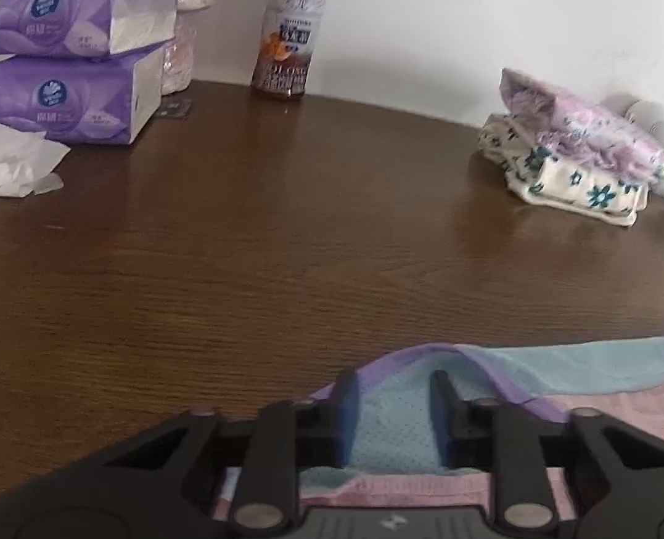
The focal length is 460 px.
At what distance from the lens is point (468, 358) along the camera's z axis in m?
0.21

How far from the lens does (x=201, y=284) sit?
0.23 m

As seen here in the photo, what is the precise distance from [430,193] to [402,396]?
218mm

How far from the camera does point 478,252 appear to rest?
30.8 cm

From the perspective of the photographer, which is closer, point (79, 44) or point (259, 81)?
point (79, 44)

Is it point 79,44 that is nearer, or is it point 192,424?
point 192,424

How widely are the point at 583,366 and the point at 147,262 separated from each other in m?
0.25

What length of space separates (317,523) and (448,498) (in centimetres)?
11.6

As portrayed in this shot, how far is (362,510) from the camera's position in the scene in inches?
2.41

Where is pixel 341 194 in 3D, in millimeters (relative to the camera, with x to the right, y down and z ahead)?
(7, -55, 335)

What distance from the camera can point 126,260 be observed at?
23.1cm

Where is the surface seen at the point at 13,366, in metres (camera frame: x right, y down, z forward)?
(-0.141, 0.041, 0.162)

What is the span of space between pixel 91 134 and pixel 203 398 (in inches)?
9.72

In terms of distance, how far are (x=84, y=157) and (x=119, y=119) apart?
39 millimetres

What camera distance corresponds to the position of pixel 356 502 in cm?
14.7

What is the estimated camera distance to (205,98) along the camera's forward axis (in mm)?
454

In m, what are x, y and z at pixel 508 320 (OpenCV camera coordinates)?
(0.102, 0.030, 0.252)

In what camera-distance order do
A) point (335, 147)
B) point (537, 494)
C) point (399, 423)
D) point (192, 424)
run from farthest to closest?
point (335, 147), point (399, 423), point (192, 424), point (537, 494)

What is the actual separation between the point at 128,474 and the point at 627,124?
0.52 m

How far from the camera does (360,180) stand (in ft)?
1.18

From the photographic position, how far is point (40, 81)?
277 millimetres

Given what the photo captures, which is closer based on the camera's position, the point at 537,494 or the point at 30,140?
the point at 537,494

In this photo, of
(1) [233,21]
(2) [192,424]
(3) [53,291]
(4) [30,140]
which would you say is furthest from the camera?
(1) [233,21]
